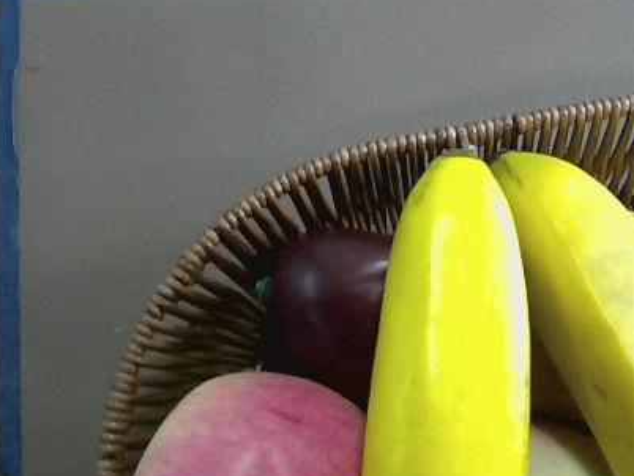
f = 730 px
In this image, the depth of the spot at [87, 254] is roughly 29 cm.
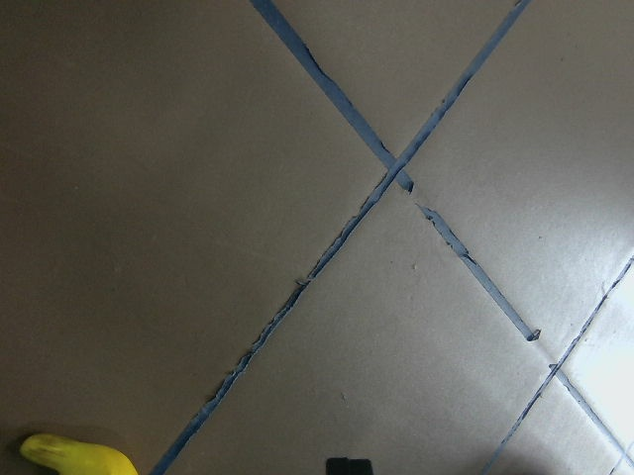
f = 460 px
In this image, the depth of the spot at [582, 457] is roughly 70 cm.
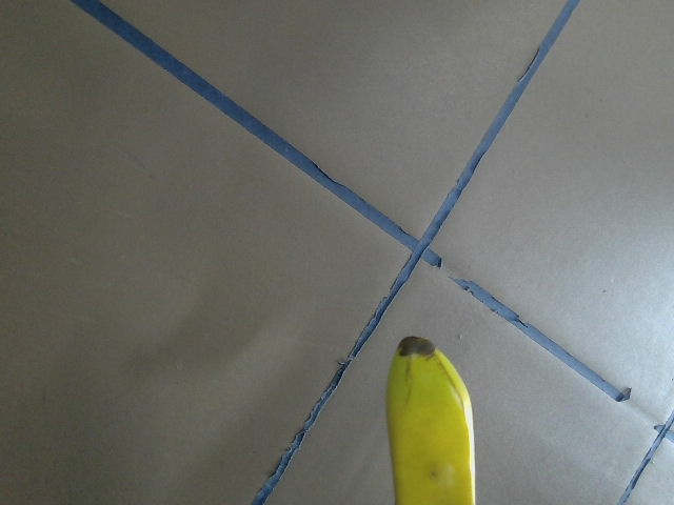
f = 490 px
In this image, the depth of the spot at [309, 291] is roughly 37 cm.
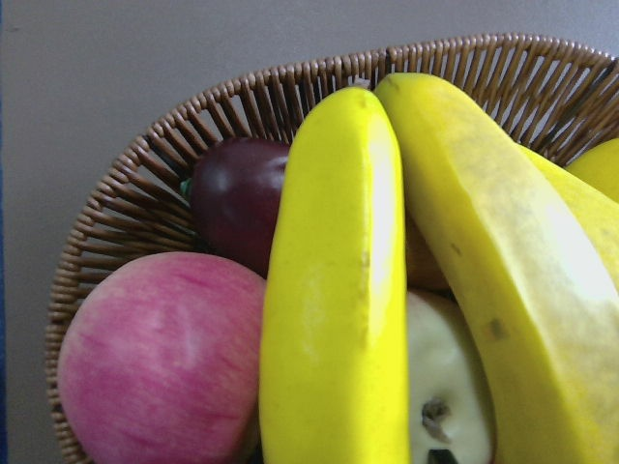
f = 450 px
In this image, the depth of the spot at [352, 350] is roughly 11 cm.
